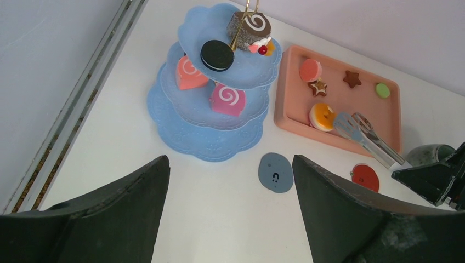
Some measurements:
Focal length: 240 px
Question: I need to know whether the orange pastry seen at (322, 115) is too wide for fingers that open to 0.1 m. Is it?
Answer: nope

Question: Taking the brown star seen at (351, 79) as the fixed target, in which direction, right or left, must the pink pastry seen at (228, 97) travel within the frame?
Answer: right

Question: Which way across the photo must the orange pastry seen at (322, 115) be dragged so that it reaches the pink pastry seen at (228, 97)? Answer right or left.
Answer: left

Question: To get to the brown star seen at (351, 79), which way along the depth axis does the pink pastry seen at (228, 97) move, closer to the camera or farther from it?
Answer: farther

